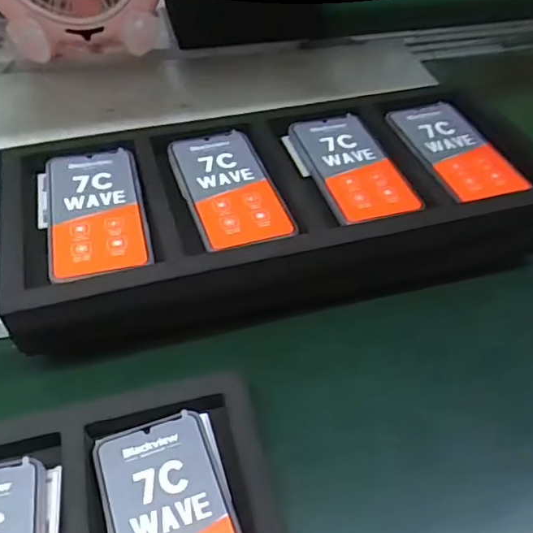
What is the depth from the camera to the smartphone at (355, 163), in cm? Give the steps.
Edge pixels: (289, 127), (422, 208)
Physical size across the line of sight ≈ 14.7 cm
Apparent size = √((422 - 289)² + (208 - 127)²) = 156 px
Focal length ≈ 540 px
Depth = focal length · physical size / apparent size = 540 · 14.7 / 156 = 50.9 cm
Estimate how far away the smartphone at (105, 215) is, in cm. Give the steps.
Edge pixels: (99, 152), (98, 274)
Physical size across the line of sight ≈ 10.5 cm
Apparent size = √((99 - 98)² + (274 - 152)²) = 122 px
Depth = focal length · physical size / apparent size = 540 · 10.5 / 122 = 46.5 cm
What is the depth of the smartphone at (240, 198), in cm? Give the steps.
Edge pixels: (205, 137), (253, 244)
Physical size across the line of sight ≈ 10.6 cm
Apparent size = √((253 - 205)² + (244 - 137)²) = 117 px
Depth = focal length · physical size / apparent size = 540 · 10.6 / 117 = 48.9 cm
